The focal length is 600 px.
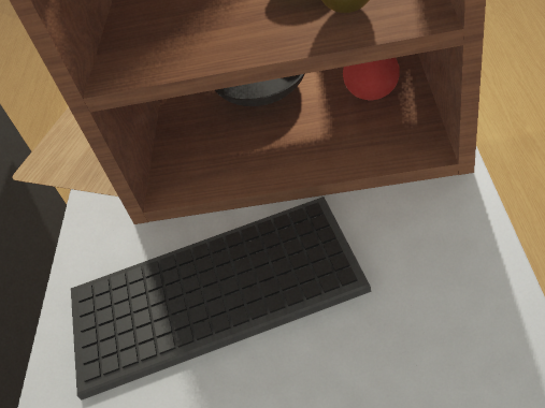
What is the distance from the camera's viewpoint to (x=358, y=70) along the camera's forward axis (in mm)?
724

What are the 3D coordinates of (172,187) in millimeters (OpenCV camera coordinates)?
(-123, -21, 732)

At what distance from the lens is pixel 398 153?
69.9 centimetres

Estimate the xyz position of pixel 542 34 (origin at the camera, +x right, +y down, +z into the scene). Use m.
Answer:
(0.887, -0.557, 1.959)

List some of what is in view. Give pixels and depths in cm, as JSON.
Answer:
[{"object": "keyboard", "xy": [211, 295], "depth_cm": 62.1}]

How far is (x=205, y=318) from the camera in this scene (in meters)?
0.60

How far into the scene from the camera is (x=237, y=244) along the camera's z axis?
0.66m

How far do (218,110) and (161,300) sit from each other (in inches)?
11.68

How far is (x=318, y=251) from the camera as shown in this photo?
0.63 m

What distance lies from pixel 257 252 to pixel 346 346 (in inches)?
5.45

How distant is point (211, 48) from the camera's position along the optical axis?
59.6cm

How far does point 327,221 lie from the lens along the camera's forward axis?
2.148 feet

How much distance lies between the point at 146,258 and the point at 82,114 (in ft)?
0.61

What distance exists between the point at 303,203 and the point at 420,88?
0.22 m

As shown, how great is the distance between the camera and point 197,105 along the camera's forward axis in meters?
0.83
